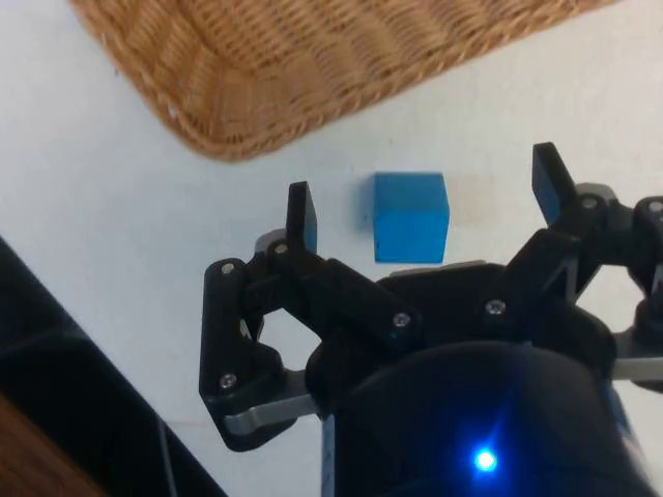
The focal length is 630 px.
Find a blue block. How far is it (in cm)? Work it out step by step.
Pixel: (410, 216)
Opposite edges: (372, 218), (449, 218)
Apparent span = 449 − 372 = 77 px
True span ≈ 5.2 cm
Depth = focal length × true span ÷ apparent span = 630 × 5.2 ÷ 77 = 42.5 cm
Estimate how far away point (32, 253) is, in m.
0.52
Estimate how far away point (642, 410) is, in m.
0.66
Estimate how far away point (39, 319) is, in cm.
166.8
